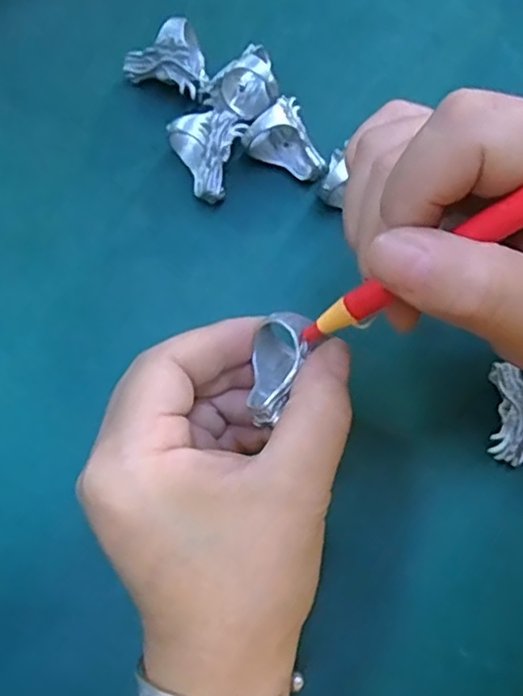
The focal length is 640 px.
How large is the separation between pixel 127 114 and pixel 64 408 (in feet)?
0.48

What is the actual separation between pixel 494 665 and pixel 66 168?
0.927 feet

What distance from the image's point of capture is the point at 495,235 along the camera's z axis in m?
0.16

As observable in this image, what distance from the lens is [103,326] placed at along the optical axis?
277 millimetres

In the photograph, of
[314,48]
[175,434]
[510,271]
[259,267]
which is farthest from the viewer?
[314,48]

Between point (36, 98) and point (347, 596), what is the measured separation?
270mm

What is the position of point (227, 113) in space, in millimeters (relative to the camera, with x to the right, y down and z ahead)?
(-16, -110, 302)

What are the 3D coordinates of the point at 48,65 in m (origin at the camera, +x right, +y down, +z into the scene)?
(-0.107, -0.141, 0.321)

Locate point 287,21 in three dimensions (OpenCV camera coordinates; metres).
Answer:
(0.013, -0.166, 0.329)

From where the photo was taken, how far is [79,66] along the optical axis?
321 mm

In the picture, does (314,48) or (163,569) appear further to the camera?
(314,48)

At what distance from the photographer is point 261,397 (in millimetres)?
206

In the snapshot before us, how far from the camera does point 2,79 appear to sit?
0.32 m

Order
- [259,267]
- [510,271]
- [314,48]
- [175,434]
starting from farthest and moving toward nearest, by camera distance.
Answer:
1. [314,48]
2. [259,267]
3. [175,434]
4. [510,271]

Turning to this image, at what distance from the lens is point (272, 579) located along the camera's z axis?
17.3 centimetres

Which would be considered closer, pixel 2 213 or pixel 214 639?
pixel 214 639

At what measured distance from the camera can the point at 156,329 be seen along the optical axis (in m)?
0.28

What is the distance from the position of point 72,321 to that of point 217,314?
0.06 meters

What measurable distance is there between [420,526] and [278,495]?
0.10 m

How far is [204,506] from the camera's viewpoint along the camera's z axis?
0.571ft

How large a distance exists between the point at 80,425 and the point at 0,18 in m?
0.22

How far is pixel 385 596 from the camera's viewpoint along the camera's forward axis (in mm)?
241

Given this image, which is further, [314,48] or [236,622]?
[314,48]
